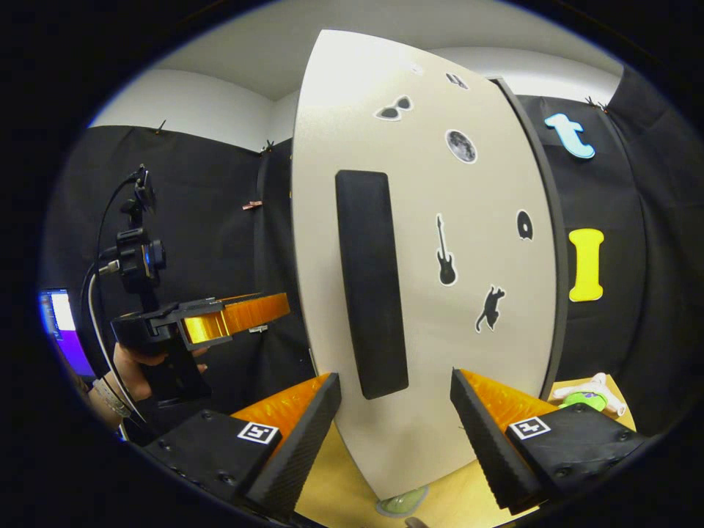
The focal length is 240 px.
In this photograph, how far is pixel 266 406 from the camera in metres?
0.087

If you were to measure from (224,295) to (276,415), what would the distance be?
0.490m

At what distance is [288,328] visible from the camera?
0.517 metres

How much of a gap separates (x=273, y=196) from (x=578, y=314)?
2.212 ft

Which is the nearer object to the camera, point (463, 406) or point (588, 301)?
point (463, 406)

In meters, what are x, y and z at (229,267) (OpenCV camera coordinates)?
(-0.295, 0.007, 0.511)

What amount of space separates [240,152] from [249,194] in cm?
15.2

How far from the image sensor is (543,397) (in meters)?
0.113

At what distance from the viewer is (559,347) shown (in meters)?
0.108

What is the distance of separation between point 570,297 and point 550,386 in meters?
0.213

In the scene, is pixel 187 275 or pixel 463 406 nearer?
pixel 463 406

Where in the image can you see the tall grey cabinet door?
(431, 293)

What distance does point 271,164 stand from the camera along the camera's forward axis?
0.543 m

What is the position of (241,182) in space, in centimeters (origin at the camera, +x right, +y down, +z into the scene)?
(-29.7, -23.8, 54.2)

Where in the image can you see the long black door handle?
[371, 282]

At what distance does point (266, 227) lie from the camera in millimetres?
543

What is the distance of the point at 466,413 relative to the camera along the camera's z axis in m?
0.083

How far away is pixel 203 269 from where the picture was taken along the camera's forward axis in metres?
0.473

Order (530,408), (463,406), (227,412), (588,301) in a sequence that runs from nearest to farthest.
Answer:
(530,408), (463,406), (588,301), (227,412)
